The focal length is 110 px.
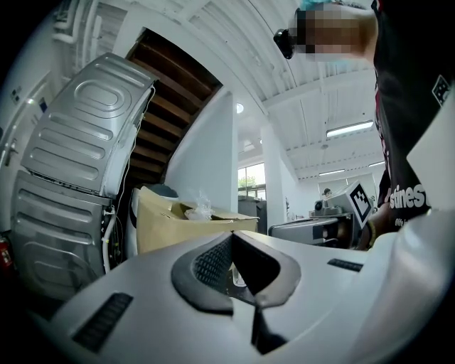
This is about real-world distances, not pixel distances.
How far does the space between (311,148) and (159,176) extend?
3832mm

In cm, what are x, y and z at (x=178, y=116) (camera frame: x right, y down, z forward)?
(-73.0, -92.5, 133.4)

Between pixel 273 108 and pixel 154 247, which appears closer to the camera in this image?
pixel 154 247

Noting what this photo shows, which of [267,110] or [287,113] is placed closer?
[267,110]

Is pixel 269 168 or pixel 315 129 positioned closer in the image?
pixel 269 168

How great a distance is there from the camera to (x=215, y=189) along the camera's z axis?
1.021m

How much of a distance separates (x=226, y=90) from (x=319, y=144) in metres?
2.774

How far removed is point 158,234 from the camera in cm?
28.9

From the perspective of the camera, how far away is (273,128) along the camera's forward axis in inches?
71.39

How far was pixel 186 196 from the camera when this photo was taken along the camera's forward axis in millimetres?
1316

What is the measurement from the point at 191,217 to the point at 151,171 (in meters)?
1.824

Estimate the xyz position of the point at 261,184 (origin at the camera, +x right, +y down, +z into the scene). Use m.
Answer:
(1.071, 0.139, 3.464)

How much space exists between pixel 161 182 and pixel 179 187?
0.779m

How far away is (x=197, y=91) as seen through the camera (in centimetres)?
123.8

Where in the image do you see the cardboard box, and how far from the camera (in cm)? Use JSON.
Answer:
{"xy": [167, 222], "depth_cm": 29.1}

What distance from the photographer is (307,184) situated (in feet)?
14.693

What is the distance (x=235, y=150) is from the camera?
1.054 m

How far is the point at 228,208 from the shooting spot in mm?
868
